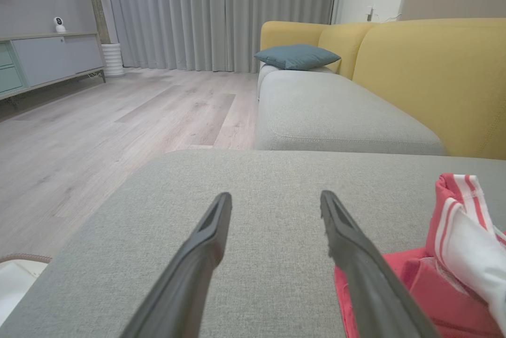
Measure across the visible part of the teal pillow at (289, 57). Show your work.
Actual size ≈ 64.1 cm
Edges: (255, 57), (340, 57)
Apparent size = 340 - 255 = 85 px
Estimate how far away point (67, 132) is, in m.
1.353
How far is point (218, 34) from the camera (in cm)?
321.2
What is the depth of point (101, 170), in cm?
102.9
